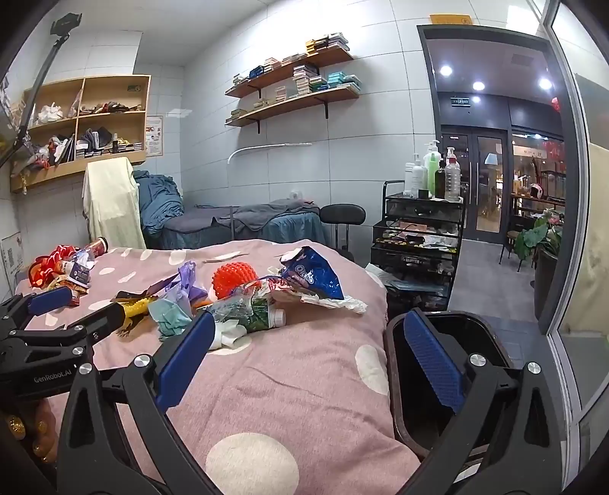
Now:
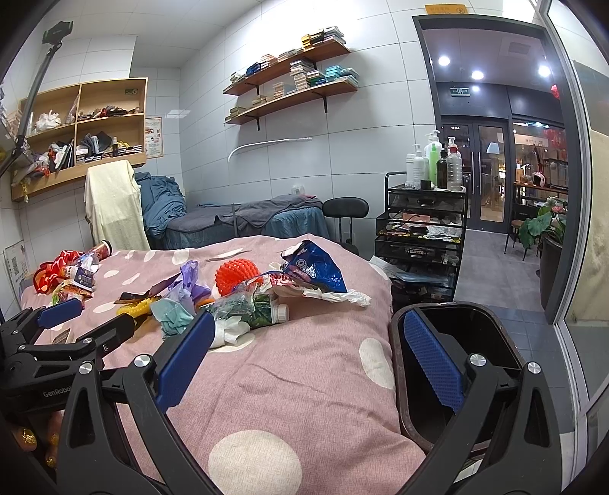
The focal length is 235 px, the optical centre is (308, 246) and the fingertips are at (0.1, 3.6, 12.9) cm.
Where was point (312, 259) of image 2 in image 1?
[311, 265]
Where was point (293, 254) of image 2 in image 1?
[292, 260]
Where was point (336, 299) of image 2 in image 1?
[333, 305]
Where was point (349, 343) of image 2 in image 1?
[346, 349]
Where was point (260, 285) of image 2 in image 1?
[259, 289]
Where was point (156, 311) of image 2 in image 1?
[153, 311]
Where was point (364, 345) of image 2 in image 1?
[360, 351]
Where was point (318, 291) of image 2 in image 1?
[315, 297]
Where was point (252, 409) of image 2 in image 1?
[250, 411]
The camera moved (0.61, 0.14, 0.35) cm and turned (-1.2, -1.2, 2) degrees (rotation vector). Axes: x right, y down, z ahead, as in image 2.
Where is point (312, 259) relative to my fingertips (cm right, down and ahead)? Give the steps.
Same point in image 1: (311, 265)
Lens distortion: small
Without the rotation = (311, 265) rotated by (1.2, 1.2, -2) degrees = (316, 260)
Shift in x = 316 − 312 = 4 px, too small to triangulate
Depth ≈ 32.2 cm
Right of the camera = (x − centre x) × depth / focal length = (312 − 308) × 32.2 / 235 = 0.5 cm
Down from the camera = (y − centre y) × depth / focal length = (259 − 246) × 32.2 / 235 = 1.8 cm
Offset = (right, down, depth) − fingertips = (0.5, 1.8, 32.2) − (0.1, 3.6, 12.9) = (0.4, -1.8, 19.3) cm
Is that point where the fingertips would close? no
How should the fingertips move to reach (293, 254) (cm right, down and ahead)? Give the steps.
Same point in image 1: (292, 260)
Lens distortion: small
Without the rotation = (292, 260) rotated by (1.2, 1.2, -2) degrees = (297, 256)
Shift in x = 297 − 293 = 4 px, too small to triangulate
Depth ≈ 31.3 cm
Right of the camera = (x − centre x) × depth / focal length = (293 − 308) × 31.3 / 235 = -2.0 cm
Down from the camera = (y − centre y) × depth / focal length = (254 − 246) × 31.3 / 235 = 1.1 cm
Offset = (right, down, depth) − fingertips = (-2.0, 1.1, 31.3) − (0.1, 3.6, 12.9) = (-2.1, -2.5, 18.4) cm
Is that point where the fingertips would close? no
